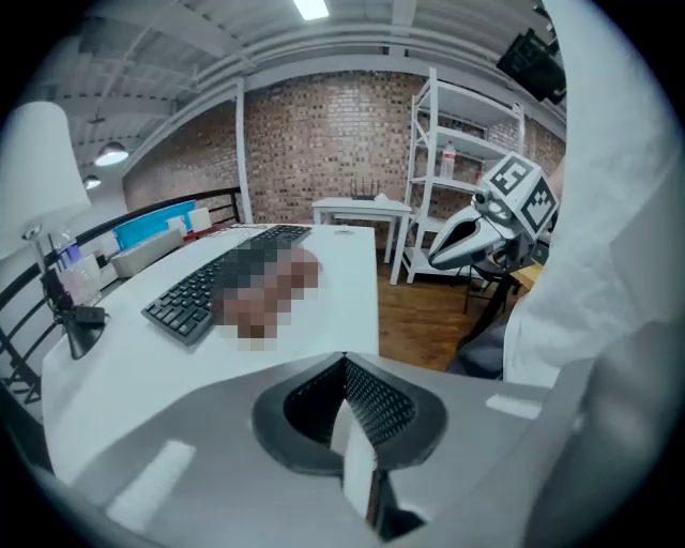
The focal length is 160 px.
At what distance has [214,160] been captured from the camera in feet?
5.77

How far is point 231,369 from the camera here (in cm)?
11.9

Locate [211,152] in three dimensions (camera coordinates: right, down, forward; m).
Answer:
(-2.001, -1.848, 1.701)

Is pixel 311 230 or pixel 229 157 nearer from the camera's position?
pixel 311 230

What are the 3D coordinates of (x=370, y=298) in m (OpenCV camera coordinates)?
(0.038, 0.033, 0.215)

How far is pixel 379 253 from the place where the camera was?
209.9cm

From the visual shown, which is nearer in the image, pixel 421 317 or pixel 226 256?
pixel 226 256

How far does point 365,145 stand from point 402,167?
497 millimetres

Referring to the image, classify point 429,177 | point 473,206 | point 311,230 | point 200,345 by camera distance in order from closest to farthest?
1. point 200,345
2. point 473,206
3. point 311,230
4. point 429,177

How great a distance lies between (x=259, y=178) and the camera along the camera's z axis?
1.83 m

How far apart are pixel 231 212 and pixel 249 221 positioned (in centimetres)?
32.9

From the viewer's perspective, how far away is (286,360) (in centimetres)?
13.5

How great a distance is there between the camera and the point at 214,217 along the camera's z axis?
2.06 meters

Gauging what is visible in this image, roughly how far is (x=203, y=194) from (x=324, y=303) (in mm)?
2146

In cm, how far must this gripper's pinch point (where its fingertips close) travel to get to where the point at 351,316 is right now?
7.6

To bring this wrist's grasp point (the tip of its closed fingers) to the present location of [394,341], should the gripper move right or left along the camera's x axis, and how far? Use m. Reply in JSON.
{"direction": "right", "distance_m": 0.332}

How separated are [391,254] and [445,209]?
34.39 inches

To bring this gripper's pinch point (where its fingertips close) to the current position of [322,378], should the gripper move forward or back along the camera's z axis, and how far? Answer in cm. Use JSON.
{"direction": "back", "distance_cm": 3.2}

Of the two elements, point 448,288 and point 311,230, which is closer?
point 311,230

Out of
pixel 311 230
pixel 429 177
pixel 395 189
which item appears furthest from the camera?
pixel 395 189

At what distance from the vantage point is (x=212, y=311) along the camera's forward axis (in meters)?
0.16

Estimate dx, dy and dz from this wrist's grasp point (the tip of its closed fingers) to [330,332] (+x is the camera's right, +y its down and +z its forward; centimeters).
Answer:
(-2.1, 0.9, 5.6)

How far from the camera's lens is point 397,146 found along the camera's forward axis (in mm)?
1490

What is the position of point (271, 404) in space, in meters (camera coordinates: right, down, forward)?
(-0.026, 0.047, 0.046)

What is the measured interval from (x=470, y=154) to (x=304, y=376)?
7.416 ft

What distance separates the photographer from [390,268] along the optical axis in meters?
1.83

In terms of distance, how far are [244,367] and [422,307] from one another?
138.7cm
